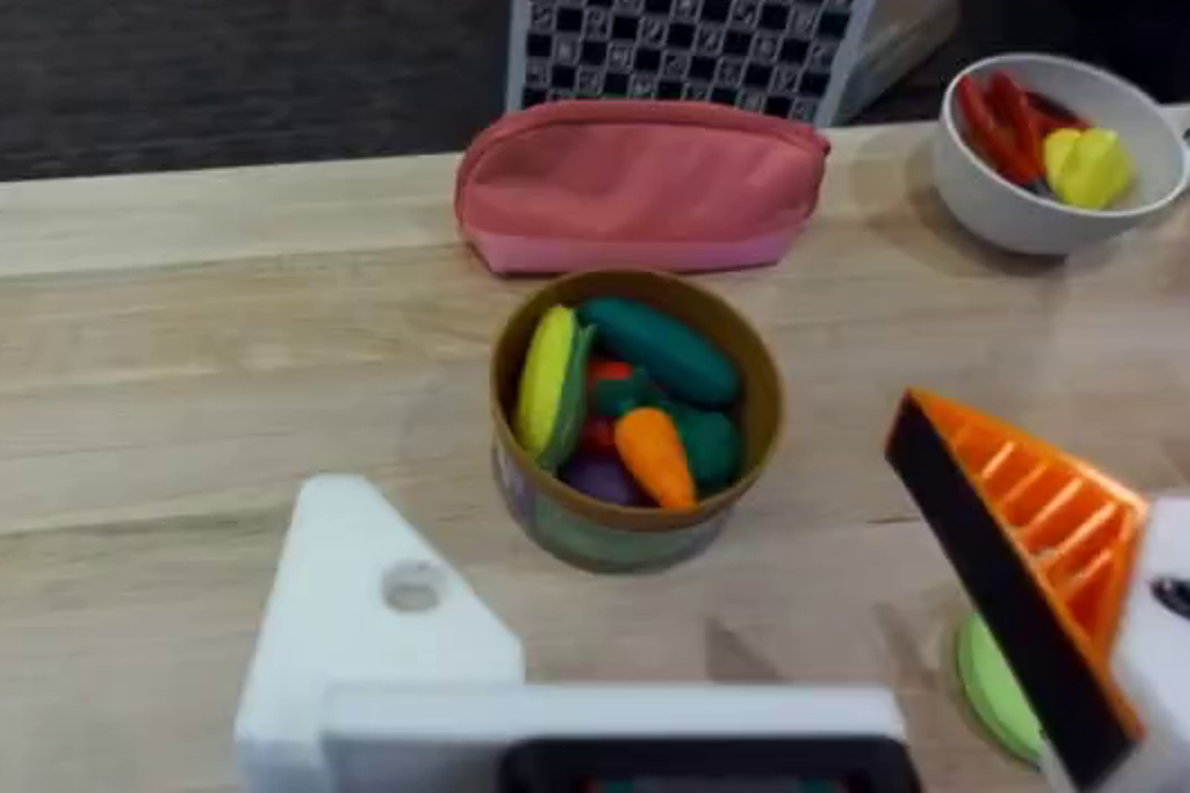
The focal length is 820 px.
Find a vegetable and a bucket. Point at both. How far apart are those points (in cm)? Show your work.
Vegetable: pixel (647, 441), depth: about 39.1 cm
Bucket: pixel (607, 538), depth: about 39.9 cm
Gap across the image: about 5.1 cm
Depth gap = 39.9 - 39.1 = 0.8 cm
Straight-line distance = sqrt(gap across the image^2 + depth gap^2) = sqrt(5.1^2 + 0.8^2) = 5.2 cm
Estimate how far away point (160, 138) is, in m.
2.043
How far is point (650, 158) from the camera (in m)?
0.513
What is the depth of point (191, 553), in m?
0.443
